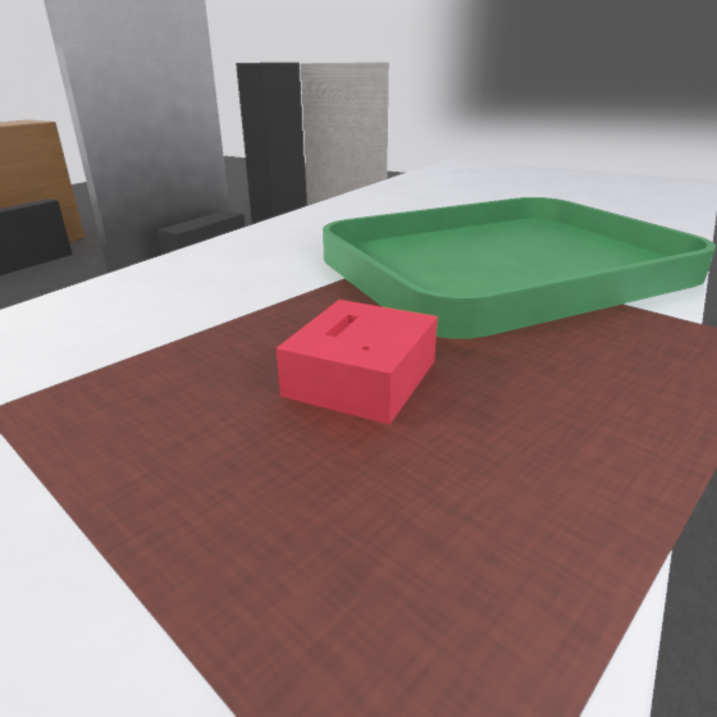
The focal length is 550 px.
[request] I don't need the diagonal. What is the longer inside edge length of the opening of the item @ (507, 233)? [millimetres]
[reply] 346
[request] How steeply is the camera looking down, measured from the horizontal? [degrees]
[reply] 28
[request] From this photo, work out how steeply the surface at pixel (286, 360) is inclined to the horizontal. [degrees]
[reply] 90
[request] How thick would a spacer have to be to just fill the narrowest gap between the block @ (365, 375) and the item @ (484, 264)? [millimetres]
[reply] 43
